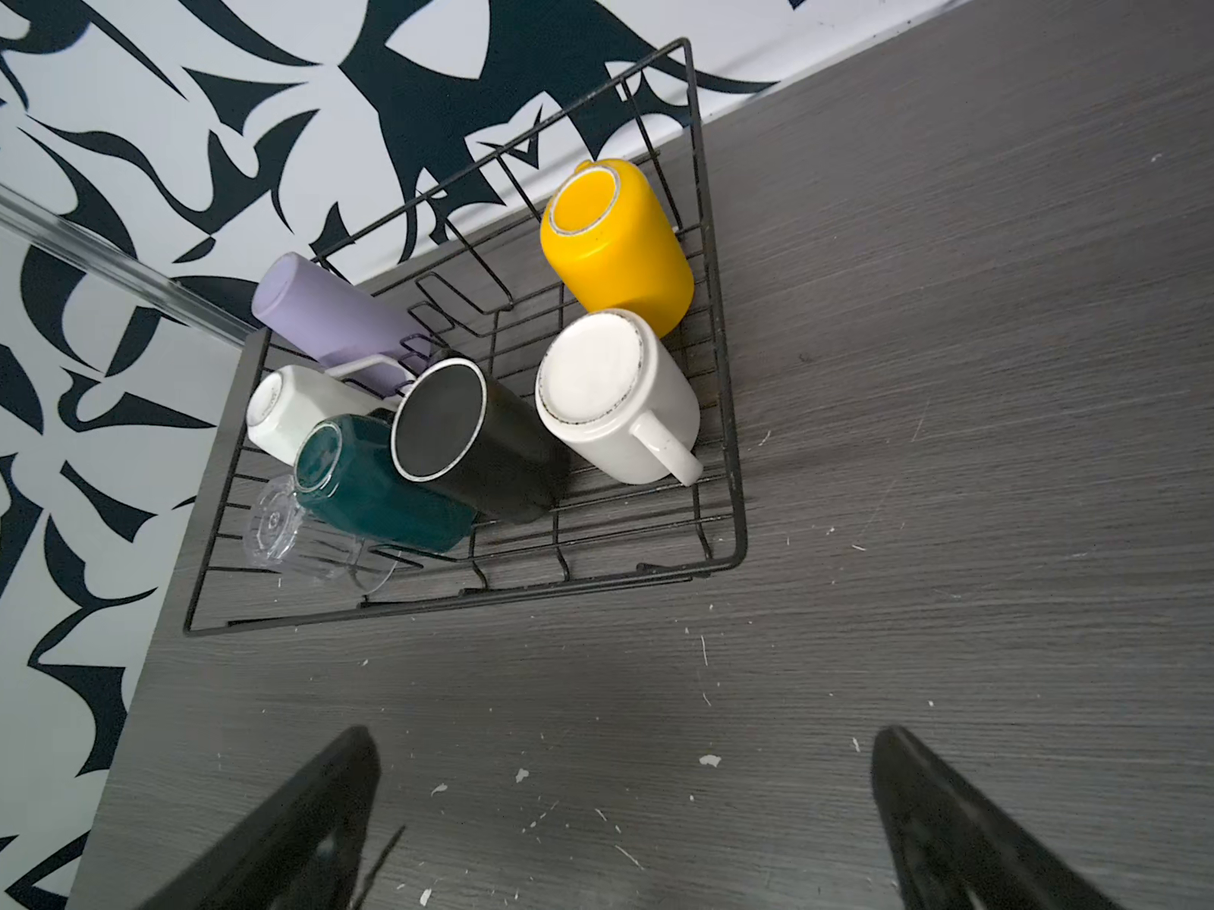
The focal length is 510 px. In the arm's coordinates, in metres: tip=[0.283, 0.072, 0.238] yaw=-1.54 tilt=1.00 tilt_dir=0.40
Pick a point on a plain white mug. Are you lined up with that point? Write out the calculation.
Plain white mug: pixel (616, 400)
Where the gripper would land, going straight down: (838, 727)
Error right in the picture ~ -0.073 m
Error up in the picture ~ 0.150 m
Picture right, in the arm's axes = (cos(yaw), sin(yaw)) = (cos(-1.54), sin(-1.54)) = (0.031, -1.000)
Picture up, in the arm's axes = (-sin(yaw), cos(yaw)) = (1.000, 0.031)
Move = error right * picture right + error up * picture up = -0.073 * (0.031, -1.000) + 0.150 * (1.000, 0.031) = (0.148, 0.078) m
Goal = tip + move = (0.283, 0.072) + (0.148, 0.078) = (0.431, 0.150) m
Length of the move = sqrt(0.148**2 + 0.078**2) = 0.167 m
Lined up (within 0.02 m)? 0.167 >= 0.02, so no
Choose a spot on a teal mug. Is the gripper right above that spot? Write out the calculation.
Teal mug: pixel (353, 487)
Where the gripper would land, going straight down: (838, 727)
Error right in the picture ~ -0.253 m
Error up in the picture ~ 0.126 m
Picture right, in the arm's axes = (cos(yaw), sin(yaw)) = (cos(-1.54), sin(-1.54)) = (0.031, -1.000)
Picture up, in the arm's axes = (-sin(yaw), cos(yaw)) = (1.000, 0.031)
Move = error right * picture right + error up * picture up = -0.253 * (0.031, -1.000) + 0.126 * (1.000, 0.031) = (0.118, 0.257) m
Goal = tip + move = (0.283, 0.072) + (0.118, 0.257) = (0.401, 0.329) m
Length of the move = sqrt(0.118**2 + 0.257**2) = 0.283 m
Lined up (within 0.02 m)? 0.283 >= 0.02, so no
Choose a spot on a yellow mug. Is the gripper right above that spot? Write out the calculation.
Yellow mug: pixel (611, 248)
Where the gripper would land, going straight down: (838, 727)
Error right in the picture ~ -0.075 m
Error up in the picture ~ 0.248 m
Picture right, in the arm's axes = (cos(yaw), sin(yaw)) = (cos(-1.54), sin(-1.54)) = (0.031, -1.000)
Picture up, in the arm's axes = (-sin(yaw), cos(yaw)) = (1.000, 0.031)
Move = error right * picture right + error up * picture up = -0.075 * (0.031, -1.000) + 0.248 * (1.000, 0.031) = (0.246, 0.083) m
Goal = tip + move = (0.283, 0.072) + (0.246, 0.083) = (0.529, 0.155) m
Length of the move = sqrt(0.246**2 + 0.083**2) = 0.260 m
Lined up (within 0.02 m)? 0.260 >= 0.02, so no
